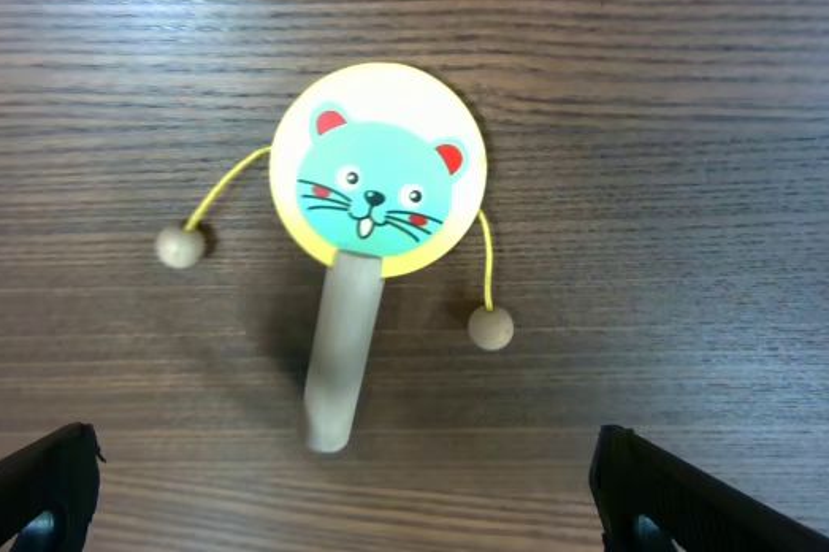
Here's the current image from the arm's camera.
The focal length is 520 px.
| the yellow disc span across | 50 mm |
